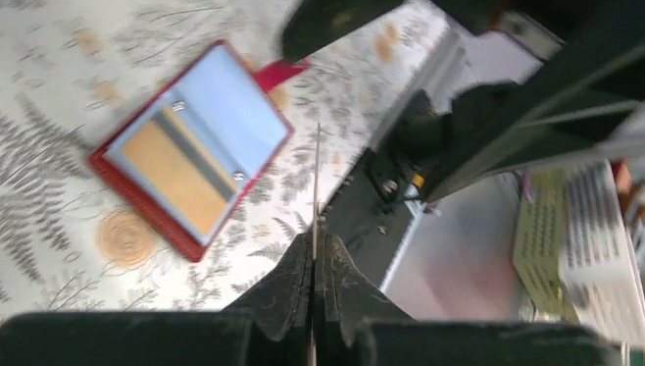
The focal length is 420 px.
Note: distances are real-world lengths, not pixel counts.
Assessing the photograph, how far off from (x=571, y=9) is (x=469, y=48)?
2.148ft

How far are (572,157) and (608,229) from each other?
70.2 centimetres

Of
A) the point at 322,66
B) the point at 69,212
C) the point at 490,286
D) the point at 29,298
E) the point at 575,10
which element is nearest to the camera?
the point at 575,10

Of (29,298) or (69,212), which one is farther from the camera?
(69,212)

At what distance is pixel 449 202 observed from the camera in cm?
63.8

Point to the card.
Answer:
(316, 186)

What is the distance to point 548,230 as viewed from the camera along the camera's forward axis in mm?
795

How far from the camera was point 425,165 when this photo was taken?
531 mm

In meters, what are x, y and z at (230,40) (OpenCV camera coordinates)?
(-0.080, -0.123, 0.368)

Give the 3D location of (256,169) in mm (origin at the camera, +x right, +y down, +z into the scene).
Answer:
(-57, -12, 362)

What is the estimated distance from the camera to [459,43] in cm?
75.7

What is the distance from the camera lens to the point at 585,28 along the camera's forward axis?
0.11m

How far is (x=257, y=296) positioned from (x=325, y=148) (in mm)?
362

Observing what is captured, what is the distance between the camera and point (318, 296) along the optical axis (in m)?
0.09

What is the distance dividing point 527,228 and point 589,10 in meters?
0.76

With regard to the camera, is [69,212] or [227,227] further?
[227,227]

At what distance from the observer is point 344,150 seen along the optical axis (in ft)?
1.53

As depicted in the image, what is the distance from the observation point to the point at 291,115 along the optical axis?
41.1 centimetres
